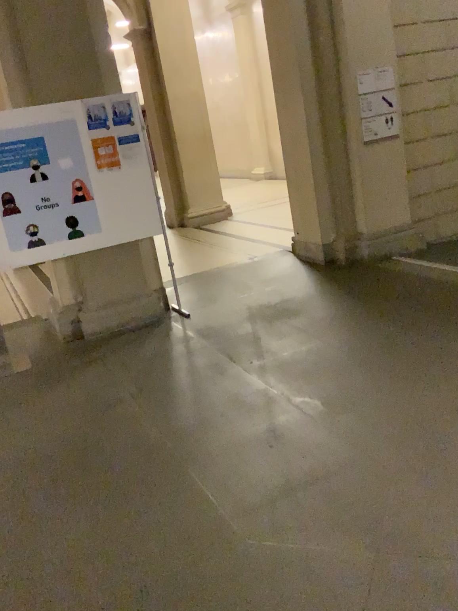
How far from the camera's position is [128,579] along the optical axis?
241 centimetres

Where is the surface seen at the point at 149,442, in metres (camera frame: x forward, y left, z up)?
(3.43, 0.43, -0.74)

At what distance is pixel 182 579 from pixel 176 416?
54.4 inches

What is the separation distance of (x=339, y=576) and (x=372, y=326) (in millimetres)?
2469

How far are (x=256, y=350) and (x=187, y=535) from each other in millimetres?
1985

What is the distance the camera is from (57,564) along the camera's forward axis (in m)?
2.58

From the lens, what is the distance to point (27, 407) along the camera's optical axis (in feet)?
13.8

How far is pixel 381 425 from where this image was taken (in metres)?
3.17

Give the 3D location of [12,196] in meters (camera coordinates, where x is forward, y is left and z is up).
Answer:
(4.98, 1.70, 0.86)

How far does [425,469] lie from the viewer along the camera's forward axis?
273 cm

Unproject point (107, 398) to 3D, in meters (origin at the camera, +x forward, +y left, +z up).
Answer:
(4.11, 0.78, -0.60)

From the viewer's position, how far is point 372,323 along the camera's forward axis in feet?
14.8

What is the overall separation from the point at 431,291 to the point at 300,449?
2365mm

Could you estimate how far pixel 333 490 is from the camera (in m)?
2.71

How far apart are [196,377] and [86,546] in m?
1.66

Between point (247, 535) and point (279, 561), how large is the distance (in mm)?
215

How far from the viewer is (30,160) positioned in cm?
498

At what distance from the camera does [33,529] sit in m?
2.85
